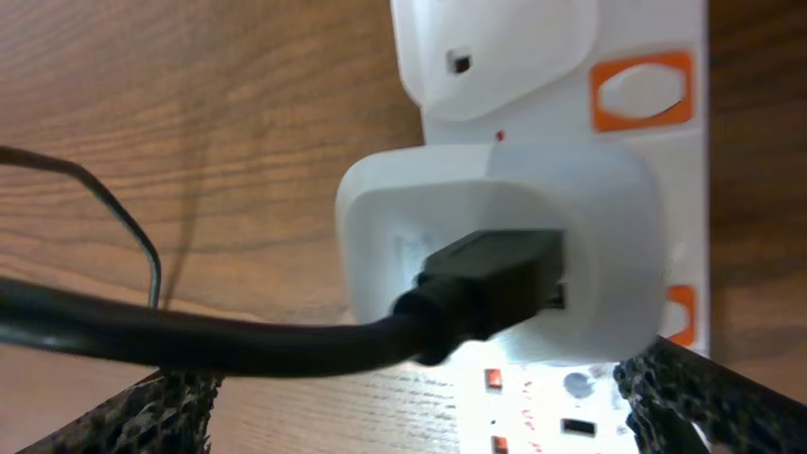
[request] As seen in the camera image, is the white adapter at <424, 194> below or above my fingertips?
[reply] above
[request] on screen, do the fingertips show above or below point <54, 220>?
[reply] below
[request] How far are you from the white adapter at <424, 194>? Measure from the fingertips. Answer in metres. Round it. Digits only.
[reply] 0.04
